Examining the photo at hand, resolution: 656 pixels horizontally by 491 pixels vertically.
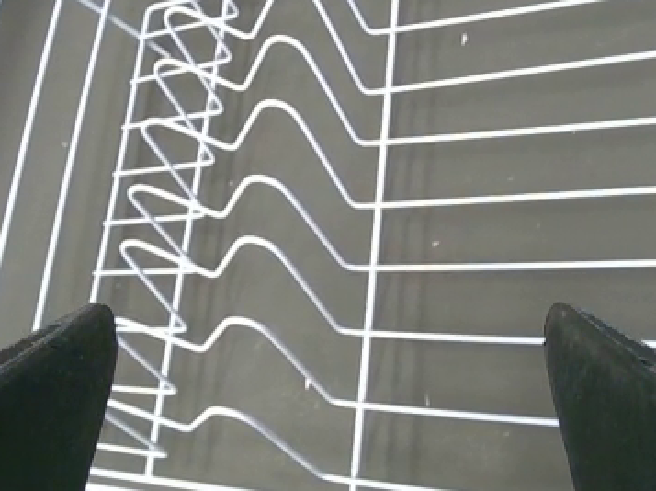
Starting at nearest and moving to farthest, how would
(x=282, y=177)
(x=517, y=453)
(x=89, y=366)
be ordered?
(x=89, y=366) < (x=517, y=453) < (x=282, y=177)

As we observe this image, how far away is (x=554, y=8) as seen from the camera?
335 millimetres

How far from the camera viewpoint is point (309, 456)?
1.106 ft

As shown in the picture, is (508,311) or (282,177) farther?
(282,177)

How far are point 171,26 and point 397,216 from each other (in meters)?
0.189

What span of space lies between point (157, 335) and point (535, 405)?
20.0 centimetres

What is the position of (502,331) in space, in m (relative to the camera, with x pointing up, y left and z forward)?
(-0.037, -0.075, 0.308)

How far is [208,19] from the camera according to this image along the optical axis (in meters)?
0.410

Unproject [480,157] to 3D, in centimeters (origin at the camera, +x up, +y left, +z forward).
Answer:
(4.1, -7.1, 33.4)

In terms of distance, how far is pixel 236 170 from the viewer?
0.403 m

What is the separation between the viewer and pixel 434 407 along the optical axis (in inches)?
12.35

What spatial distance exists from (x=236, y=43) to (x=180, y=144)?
69 mm

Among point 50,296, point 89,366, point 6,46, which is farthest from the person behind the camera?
point 6,46

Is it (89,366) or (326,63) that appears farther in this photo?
(326,63)

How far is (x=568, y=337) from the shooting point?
0.440 feet

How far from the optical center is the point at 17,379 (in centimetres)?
10.5

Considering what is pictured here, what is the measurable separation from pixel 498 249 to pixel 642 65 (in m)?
0.102

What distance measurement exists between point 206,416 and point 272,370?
4.3 cm

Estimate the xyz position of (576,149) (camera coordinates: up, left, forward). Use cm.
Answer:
(4.2, -10.9, 31.3)

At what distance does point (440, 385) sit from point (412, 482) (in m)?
0.043

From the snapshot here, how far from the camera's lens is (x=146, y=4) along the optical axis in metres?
0.478

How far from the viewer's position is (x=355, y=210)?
0.358m

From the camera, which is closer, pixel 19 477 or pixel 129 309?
pixel 19 477
